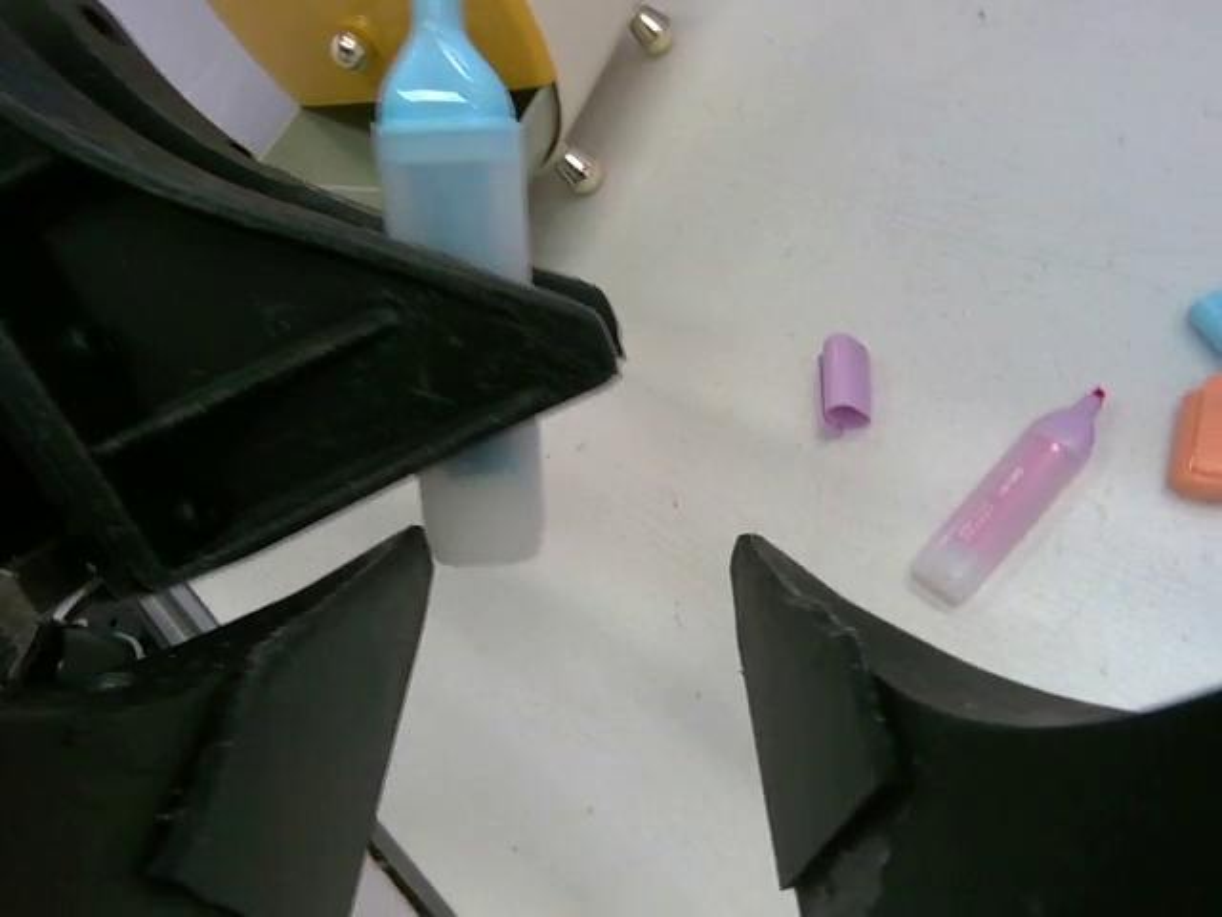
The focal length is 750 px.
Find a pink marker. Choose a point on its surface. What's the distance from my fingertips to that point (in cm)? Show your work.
Where the fingertips would meet: pixel (579, 553), depth ~ 14.9 cm
Pink marker: pixel (1051, 453), depth ~ 28.4 cm
Ahead = object depth - fingertip depth = 28.4 - 14.9 = 13.5 cm
Right of the fingertips ~ 17.5 cm
Down from the fingertips ~ -2.3 cm
Straight-line distance = sqrt(ahead**2 + right**2 + down**2) = sqrt(13.5**2 + 17.5**2 + (-2.3)**2) = 22.2 cm
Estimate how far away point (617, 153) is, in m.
0.490
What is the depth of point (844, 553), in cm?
31.5
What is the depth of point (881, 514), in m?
0.315
